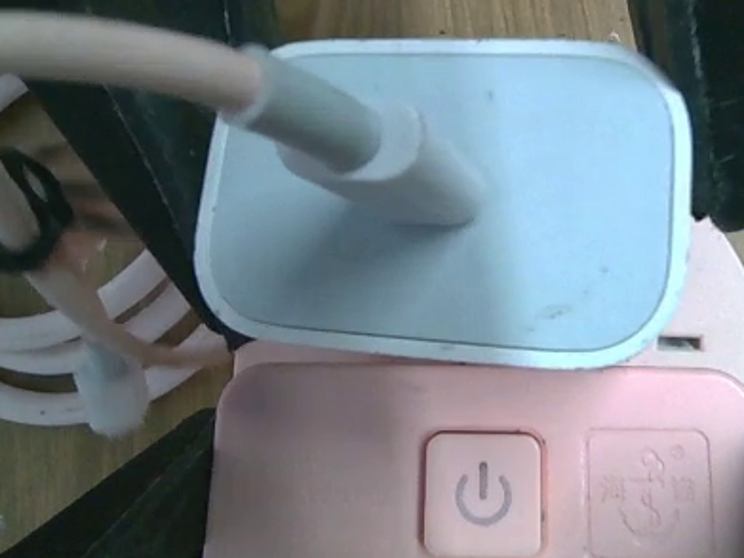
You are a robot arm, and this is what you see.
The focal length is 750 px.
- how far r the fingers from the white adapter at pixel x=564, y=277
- 0.046 metres
